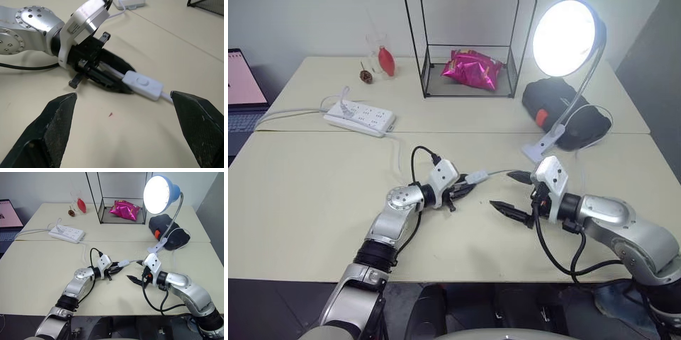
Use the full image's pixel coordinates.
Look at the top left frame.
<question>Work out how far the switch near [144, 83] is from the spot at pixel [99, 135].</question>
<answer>It comes to 9.2 centimeters.</answer>
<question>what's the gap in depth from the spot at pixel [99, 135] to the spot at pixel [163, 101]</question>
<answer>Around 3.2 centimeters, I think.</answer>
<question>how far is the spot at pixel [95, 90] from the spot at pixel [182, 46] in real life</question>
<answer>About 20.7 centimeters apart.</answer>
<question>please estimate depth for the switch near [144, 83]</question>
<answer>19.6 centimeters or so.</answer>
